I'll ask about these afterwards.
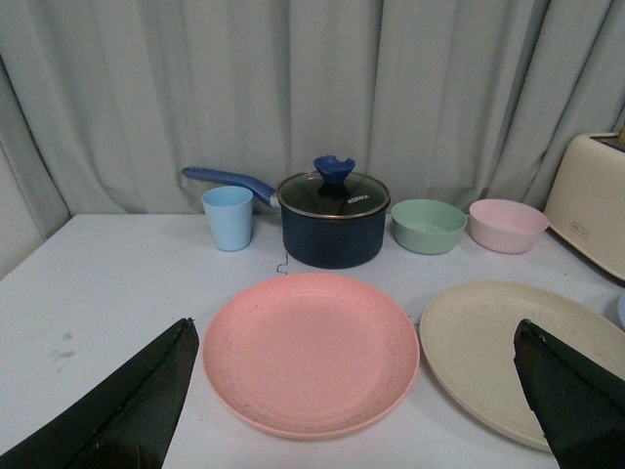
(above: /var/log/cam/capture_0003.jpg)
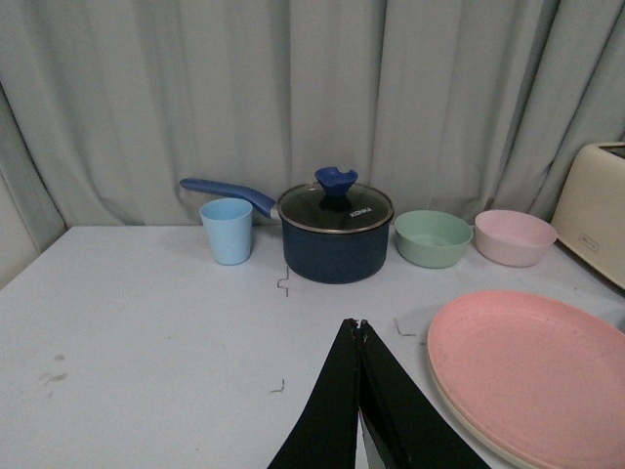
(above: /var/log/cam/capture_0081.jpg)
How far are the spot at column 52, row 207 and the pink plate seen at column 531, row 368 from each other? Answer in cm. 75.0cm
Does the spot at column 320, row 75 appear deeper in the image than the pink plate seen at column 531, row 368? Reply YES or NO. YES
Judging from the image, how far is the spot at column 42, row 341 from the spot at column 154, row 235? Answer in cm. 26.0cm
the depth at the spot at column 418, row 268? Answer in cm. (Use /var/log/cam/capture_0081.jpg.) 59.5cm
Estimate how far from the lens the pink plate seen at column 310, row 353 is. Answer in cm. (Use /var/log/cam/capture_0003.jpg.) 43.4cm
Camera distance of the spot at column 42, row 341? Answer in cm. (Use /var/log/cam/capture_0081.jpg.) 46.4cm
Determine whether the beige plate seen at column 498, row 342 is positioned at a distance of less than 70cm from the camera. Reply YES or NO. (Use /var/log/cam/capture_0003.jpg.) YES
